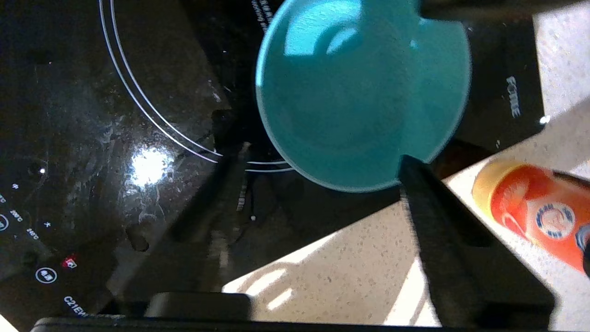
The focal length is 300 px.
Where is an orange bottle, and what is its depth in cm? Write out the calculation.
Pixel: (531, 197)
Edge pixels: (523, 236), (560, 172)
Size in pixels = √((560 - 523)² + (236 - 172)²) = 74 px
Actual size ≈ 5.5 cm
Depth = focal length · actual size / size in pixels = 300 · 5.5 / 74 = 22.3 cm
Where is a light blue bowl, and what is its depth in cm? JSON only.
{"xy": [363, 66], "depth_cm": 20.0}
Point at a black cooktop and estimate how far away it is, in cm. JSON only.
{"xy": [156, 201], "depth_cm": 20.8}
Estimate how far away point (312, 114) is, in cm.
20.4
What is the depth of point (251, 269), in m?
0.24
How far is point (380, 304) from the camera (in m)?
0.29
